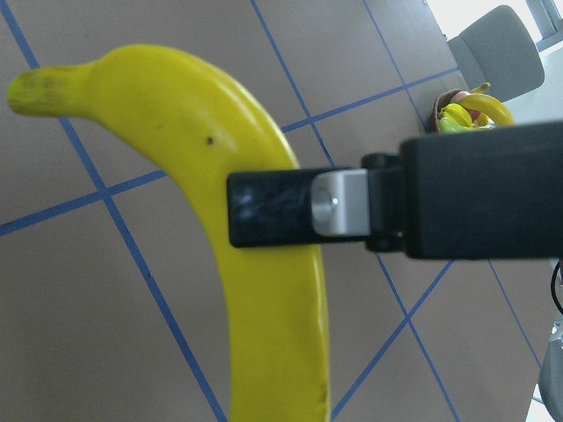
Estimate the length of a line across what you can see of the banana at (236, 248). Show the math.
Actual size ≈ 14.4 cm
Edge pixels: (103, 58), (328, 380)
Apparent size = √((328 − 103)² + (380 − 58)²) = 393 px
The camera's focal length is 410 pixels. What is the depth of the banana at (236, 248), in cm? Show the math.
Depth = focal length × actual size ÷ apparent size = 410 × 14.4 ÷ 393 = 15.0 cm
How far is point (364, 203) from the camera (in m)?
0.11
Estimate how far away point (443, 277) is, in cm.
87.0
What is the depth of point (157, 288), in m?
0.46
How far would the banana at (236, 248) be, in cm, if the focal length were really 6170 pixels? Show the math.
Depth = focal length × actual size ÷ apparent size = 6170 × 14.4 ÷ 393 = 226.1 cm
